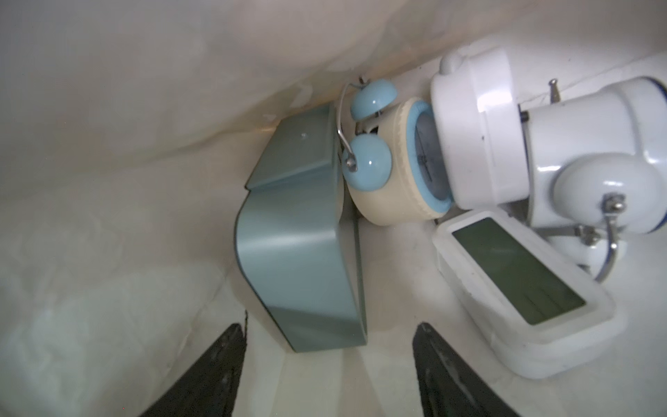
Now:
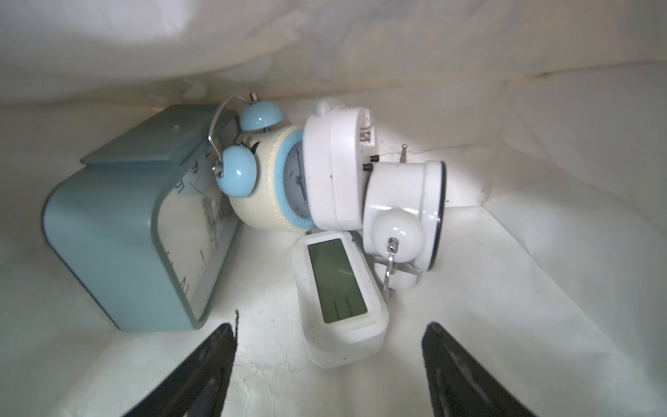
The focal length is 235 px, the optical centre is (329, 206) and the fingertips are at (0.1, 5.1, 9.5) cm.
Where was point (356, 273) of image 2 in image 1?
[539, 255]
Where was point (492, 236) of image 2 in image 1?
out of view
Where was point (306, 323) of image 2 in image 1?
[500, 327]
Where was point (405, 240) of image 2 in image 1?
[633, 191]
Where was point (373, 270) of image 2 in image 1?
[558, 248]
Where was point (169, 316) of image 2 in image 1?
[342, 333]
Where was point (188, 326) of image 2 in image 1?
[360, 342]
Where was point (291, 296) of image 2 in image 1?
[445, 296]
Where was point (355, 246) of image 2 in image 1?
[517, 222]
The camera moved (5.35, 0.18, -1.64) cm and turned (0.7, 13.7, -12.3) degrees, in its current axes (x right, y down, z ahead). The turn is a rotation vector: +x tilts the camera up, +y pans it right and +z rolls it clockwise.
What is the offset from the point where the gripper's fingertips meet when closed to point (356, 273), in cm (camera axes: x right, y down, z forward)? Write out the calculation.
Same point in image 1: (539, 255)
Lens distortion: small
Without the rotation = (539, 255) rotated by (-0.7, -13.7, 12.3) degrees = (443, 282)
Shift in x = 443 - 356 = 87 px
Pixels from centre = 443 - 329 = 114 px
Depth = (focal length * move right - pixels from centre * move ahead) / shift = (235 * 5.35 - 114 * (-1.64)) / 87 = (1257.25 - (-186.96)) / 87 = 1444.21 / 87 = 16.6 cm
Right of the camera ~ 1.9 cm
Down from the camera ~ 4.5 cm
Offset = (right, down, depth) - fingertips = (1.9, 4.5, 16.6) - (0.1, 5.1, 9.5) = (1.8, -0.6, 7.1) cm
Would closing now pinch that exact spot? no
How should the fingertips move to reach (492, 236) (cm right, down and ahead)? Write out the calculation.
Same point in image 1: out of view, so can't triangulate
Depth by eye ~ 20.4 cm
Right of the camera ~ 14.2 cm
Down from the camera ~ 2.4 cm
Offset = (right, down, depth) - fingertips = (14.2, 2.4, 20.4) - (0.1, 5.1, 9.5) = (14.1, -2.7, 10.9) cm
Would closing now pinch that exact spot? no
